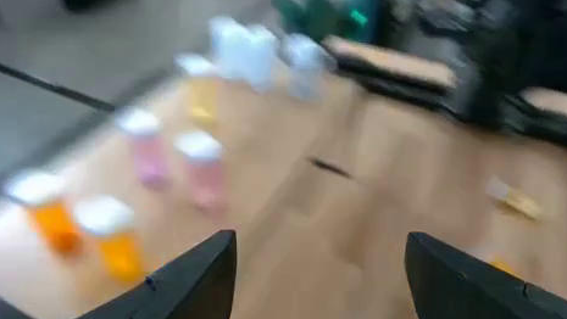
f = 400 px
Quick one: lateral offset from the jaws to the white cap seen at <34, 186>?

17.9 centimeters to the left.

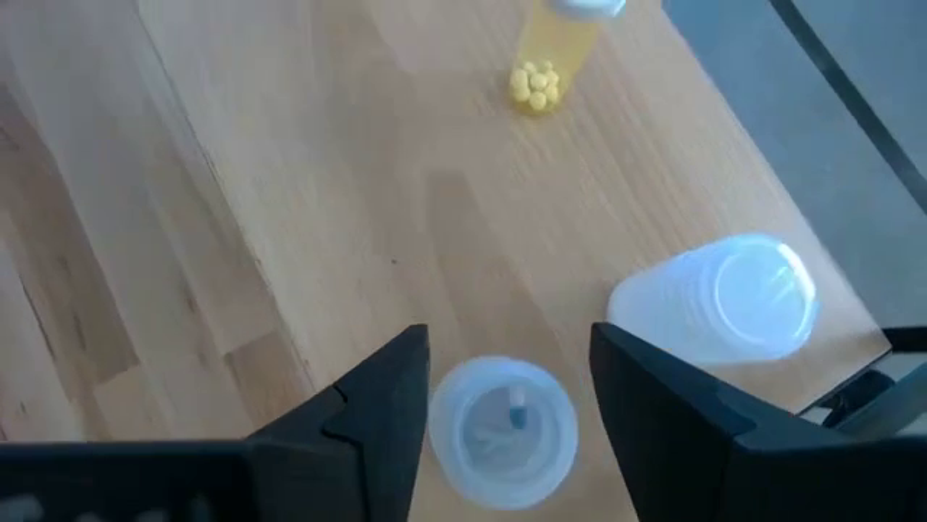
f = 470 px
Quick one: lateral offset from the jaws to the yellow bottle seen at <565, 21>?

1.6 centimeters to the right.

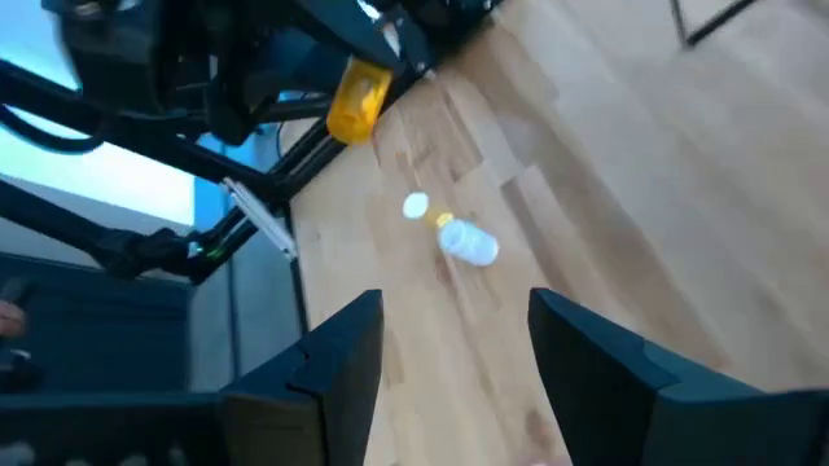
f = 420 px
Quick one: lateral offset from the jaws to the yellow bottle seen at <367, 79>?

3.9 centimeters to the left.

